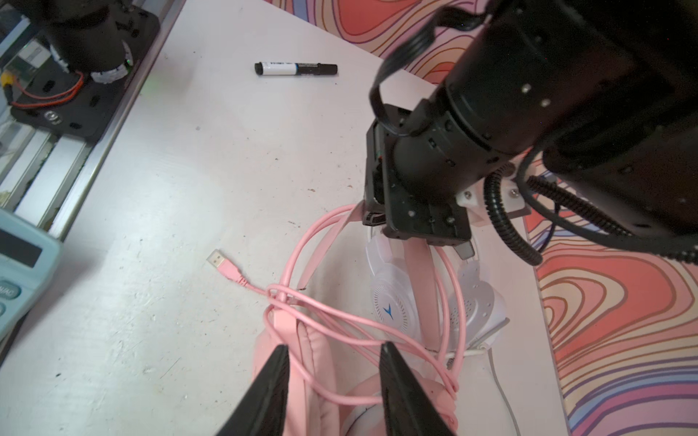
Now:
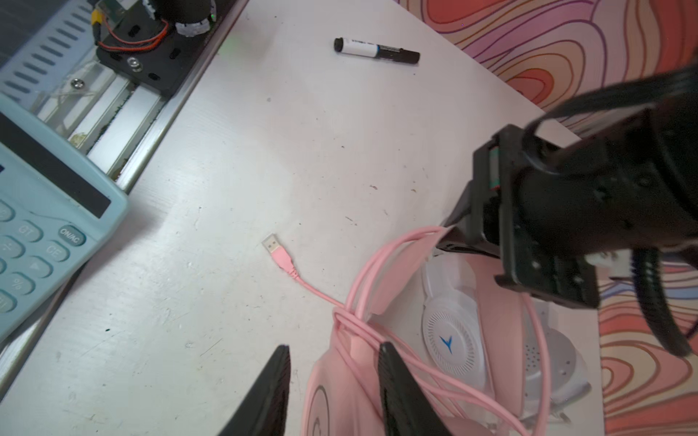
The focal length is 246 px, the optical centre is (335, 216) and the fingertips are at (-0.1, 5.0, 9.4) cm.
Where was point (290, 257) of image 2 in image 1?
[237, 267]
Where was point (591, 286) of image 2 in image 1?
[464, 224]
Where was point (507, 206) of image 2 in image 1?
[384, 170]
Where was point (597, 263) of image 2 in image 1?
[466, 204]
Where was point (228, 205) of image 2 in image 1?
[169, 232]
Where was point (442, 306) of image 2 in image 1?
[380, 280]
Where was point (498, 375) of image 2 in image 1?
[424, 324]
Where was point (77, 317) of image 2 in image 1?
[23, 369]
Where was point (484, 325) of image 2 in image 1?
[414, 289]
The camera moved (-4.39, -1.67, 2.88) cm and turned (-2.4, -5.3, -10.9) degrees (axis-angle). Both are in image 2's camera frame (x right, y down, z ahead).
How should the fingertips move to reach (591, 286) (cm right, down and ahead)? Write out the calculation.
Match in image 1: (464, 224)
Lens distortion: small
With the camera's turn undone = (464, 224) rotated by (2.4, 5.3, 10.9) degrees = (491, 242)
Shift in x = 491 − 591 = -100 px
Pixels from centre = 491 − 335 = 156 px
Depth = (focal length × move right − pixels from centre × move ahead) / shift = (246 × (-4.39) − 156 × 2.88) / (-100) = (-1079.94 − 449.28) / (-100) = -1529.22 / (-100) = 15.3 cm
Right of the camera ≈ 16.1 cm
Down from the camera ≈ 4.1 cm
Offset = (right, down, depth) − fingertips = (16.1, 4.1, 15.3) − (-0.1, 5.0, 9.4) = (16.2, -0.9, 5.9) cm
Is that point where the fingertips would close? no
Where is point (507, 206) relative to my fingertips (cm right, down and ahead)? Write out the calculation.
Match in image 1: (384, 170)
Lens distortion: small
With the camera's turn undone = (384, 170) rotated by (2.4, 5.3, 10.9) degrees = (418, 171)
Shift in x = 418 − 507 = -89 px
Pixels from centre = 418 − 335 = 83 px
Depth = (focal length × move right − pixels from centre × move ahead) / shift = (246 × (-4.39) − 83 × 2.88) / (-89) = (-1079.94 − 239.04) / (-89) = -1318.98 / (-89) = 14.8 cm
Right of the camera = (x − centre x) × depth / focal length = (507 − 335) × 14.8 / 246 = 10.3 cm
Down from the camera = (y − centre y) × depth / focal length = (206 − 216) × 14.8 / 246 = -0.6 cm
Offset = (right, down, depth) − fingertips = (10.3, -0.6, 14.8) − (-0.1, 5.0, 9.4) = (10.4, -5.6, 5.4) cm
Is that point where the fingertips would close? no
